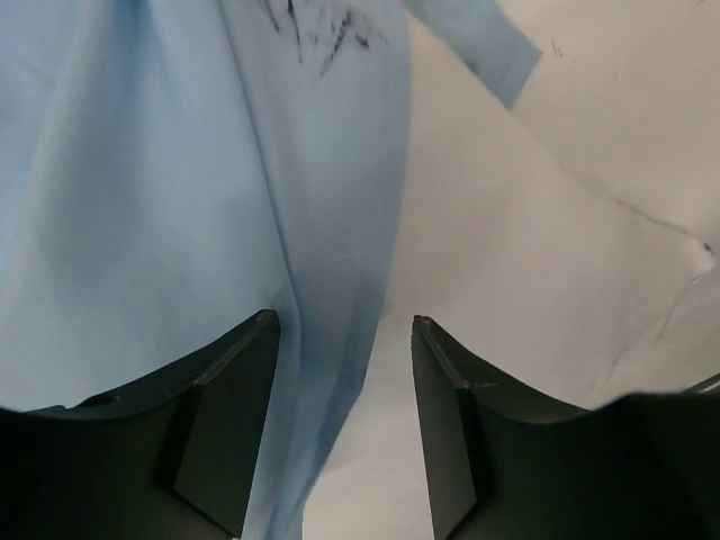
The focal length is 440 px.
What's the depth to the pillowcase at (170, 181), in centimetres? 16.0 centimetres
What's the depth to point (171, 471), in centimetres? 6.9 centimetres
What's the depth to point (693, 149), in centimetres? 36.5 centimetres
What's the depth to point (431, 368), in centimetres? 11.1 centimetres
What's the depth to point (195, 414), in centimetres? 7.9 centimetres
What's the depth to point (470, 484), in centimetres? 7.2 centimetres
